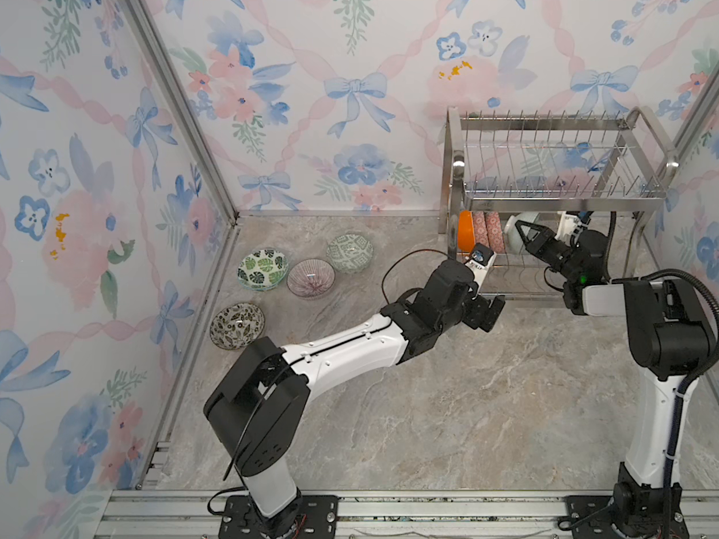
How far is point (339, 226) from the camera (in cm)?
120.7
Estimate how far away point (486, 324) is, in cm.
77.6
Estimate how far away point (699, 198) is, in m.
1.035
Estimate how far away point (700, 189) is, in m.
1.034
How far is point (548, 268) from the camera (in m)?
0.943
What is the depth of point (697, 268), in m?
1.039
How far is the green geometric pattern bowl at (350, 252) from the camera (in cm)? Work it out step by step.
Actual span ≈ 10.8 cm
Edge pixels: (335, 267), (364, 237)
Span in the image = √((364 − 335)² + (267 − 237)²) = 42 px
Focal length ≈ 430 px
Distance = focal length × actual span / span in the image = 430 × 10.8 / 42 = 110.6 cm
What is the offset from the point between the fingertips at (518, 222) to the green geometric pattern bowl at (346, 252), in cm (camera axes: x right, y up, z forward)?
-41.9, -6.9, 11.0
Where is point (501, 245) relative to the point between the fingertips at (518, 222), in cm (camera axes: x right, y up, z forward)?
-3.4, -5.2, 3.2
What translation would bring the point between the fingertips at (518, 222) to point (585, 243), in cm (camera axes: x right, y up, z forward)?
8.7, -5.5, -17.6
